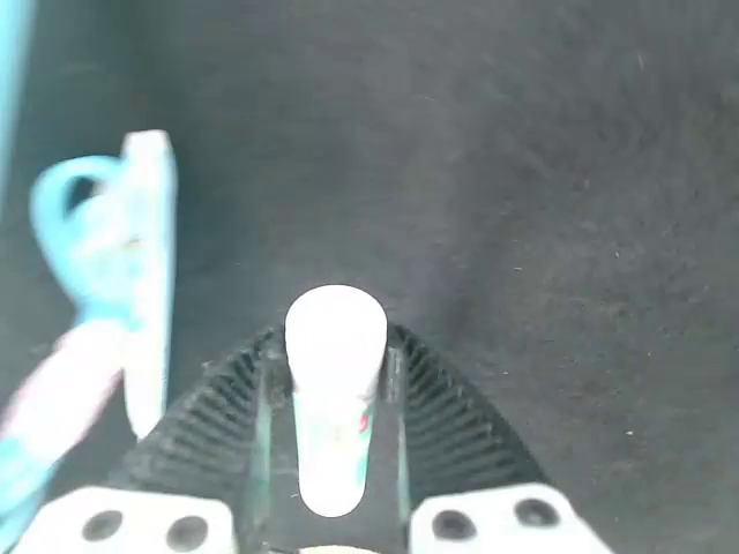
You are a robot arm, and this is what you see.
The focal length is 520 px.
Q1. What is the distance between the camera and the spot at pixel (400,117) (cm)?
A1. Measured from the camera, the spot at pixel (400,117) is 17.5 centimeters away.

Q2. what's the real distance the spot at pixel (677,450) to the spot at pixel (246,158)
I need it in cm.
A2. Going straight from the spot at pixel (677,450) to the spot at pixel (246,158) covers 22.3 centimeters.

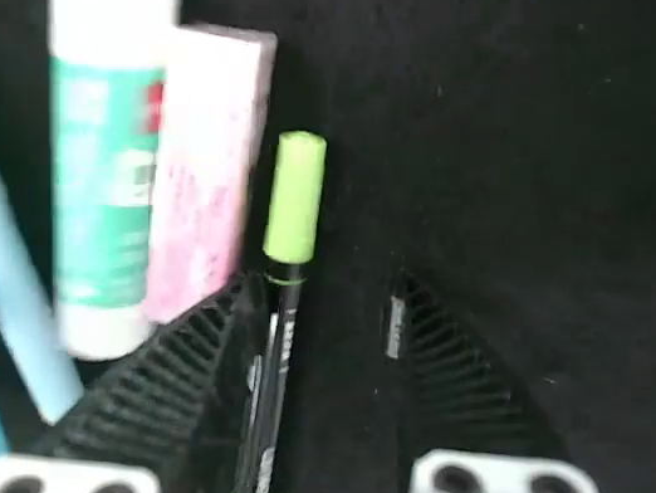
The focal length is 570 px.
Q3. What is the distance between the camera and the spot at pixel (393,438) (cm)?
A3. Measured from the camera, the spot at pixel (393,438) is 15.1 centimeters away.

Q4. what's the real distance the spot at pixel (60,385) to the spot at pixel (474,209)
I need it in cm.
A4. Going straight from the spot at pixel (60,385) to the spot at pixel (474,209) covers 10.5 centimeters.

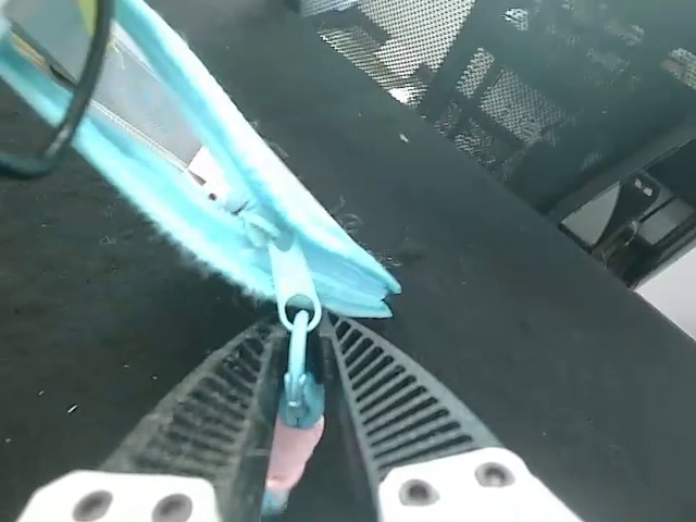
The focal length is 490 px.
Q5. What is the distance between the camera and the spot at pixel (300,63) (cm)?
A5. Measured from the camera, the spot at pixel (300,63) is 50.5 centimeters away.

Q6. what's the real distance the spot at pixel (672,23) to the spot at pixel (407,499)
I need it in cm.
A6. Going straight from the spot at pixel (672,23) to the spot at pixel (407,499) covers 52.8 centimeters.

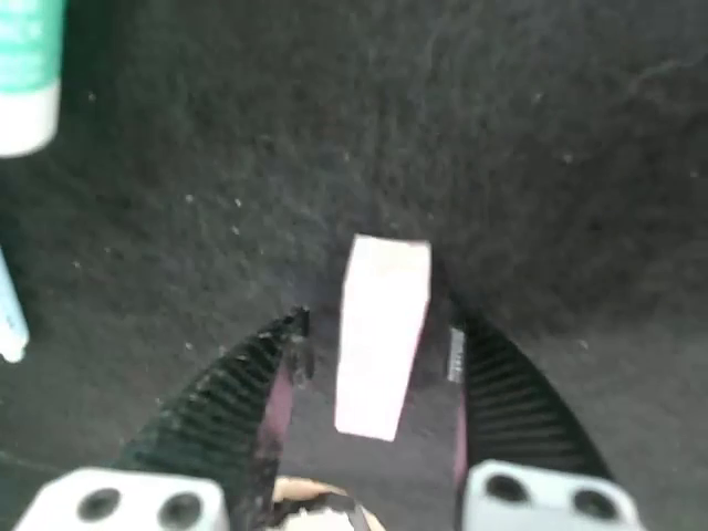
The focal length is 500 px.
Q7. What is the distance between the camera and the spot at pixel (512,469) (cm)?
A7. Measured from the camera, the spot at pixel (512,469) is 8.0 centimeters away.

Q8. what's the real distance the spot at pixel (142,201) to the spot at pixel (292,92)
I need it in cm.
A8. Going straight from the spot at pixel (142,201) to the spot at pixel (292,92) covers 4.8 centimeters.

